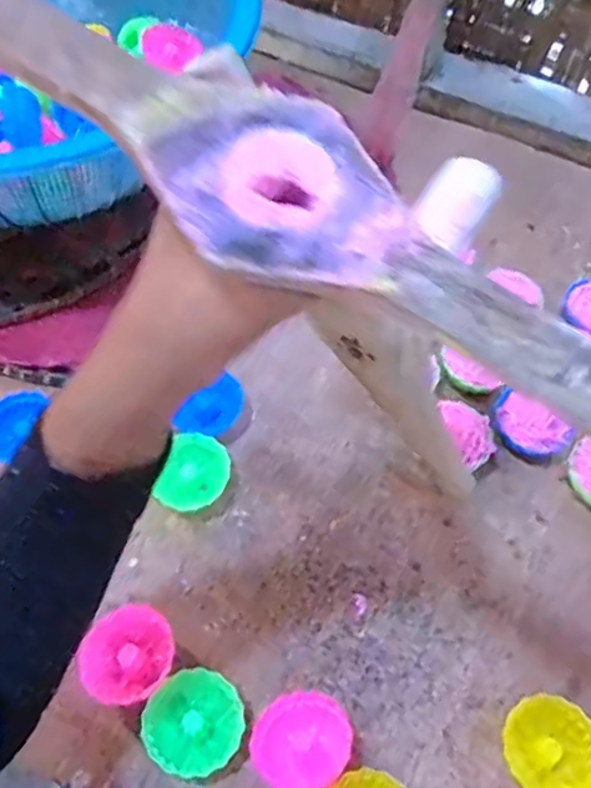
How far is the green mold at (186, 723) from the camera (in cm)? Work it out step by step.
Edge pixels: (194, 667), (194, 781)
Actual size ≈ 7.3 cm
Size in pixels = 781 − 667 = 114 px
Focal length ≈ 720 px
Distance = focal length × actual size ÷ size in pixels = 720 × 7.3 ÷ 114 = 46.1 cm
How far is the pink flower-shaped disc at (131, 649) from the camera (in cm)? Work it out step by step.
Edge pixels: (127, 603), (127, 707)
Actual size ≈ 7.0 cm
Size in pixels = 707 − 603 = 104 px
Distance = focal length × actual size ÷ size in pixels = 720 × 7.0 ÷ 104 = 48.5 cm
